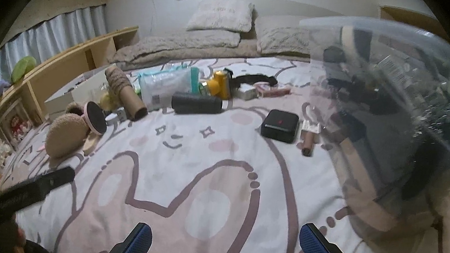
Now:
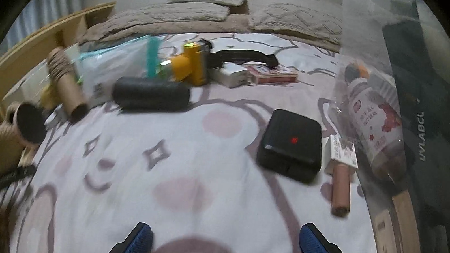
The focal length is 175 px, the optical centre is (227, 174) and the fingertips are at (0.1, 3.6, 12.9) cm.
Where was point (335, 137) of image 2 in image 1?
[307, 120]
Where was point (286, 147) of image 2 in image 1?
[275, 125]
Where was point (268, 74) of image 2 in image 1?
[269, 90]
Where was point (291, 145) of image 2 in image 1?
[278, 124]
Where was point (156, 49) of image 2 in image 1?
[197, 75]
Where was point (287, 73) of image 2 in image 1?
[283, 88]
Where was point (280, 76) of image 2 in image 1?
[278, 91]
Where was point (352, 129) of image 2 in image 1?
[320, 117]
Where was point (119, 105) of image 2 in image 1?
[174, 110]
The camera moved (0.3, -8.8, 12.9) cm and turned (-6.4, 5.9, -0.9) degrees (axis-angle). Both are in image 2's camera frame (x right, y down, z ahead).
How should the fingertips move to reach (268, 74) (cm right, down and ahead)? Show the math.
Match in image 1: (269, 90)
Lens distortion: too large to triangulate
Estimated depth ≈ 24.7 cm
Right of the camera ≈ 6.8 cm
Down from the camera ≈ -16.5 cm
Offset = (right, down, depth) - fingertips = (6.8, -16.5, 24.7) - (0.1, 3.6, 12.9) = (6.7, -20.1, 11.8) cm
Would closing now pinch that exact spot? no
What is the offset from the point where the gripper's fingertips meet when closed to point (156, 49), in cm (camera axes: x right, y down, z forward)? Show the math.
Match in image 1: (197, 75)
Lens distortion: too large to triangulate
Estimated depth ≈ 20.0 cm
Right of the camera ≈ -10.7 cm
Down from the camera ≈ -19.0 cm
Offset = (right, down, depth) - fingertips = (-10.7, -19.0, 20.0) - (0.1, 3.6, 12.9) = (-10.8, -22.6, 7.1) cm
Would closing now pinch that exact spot? no
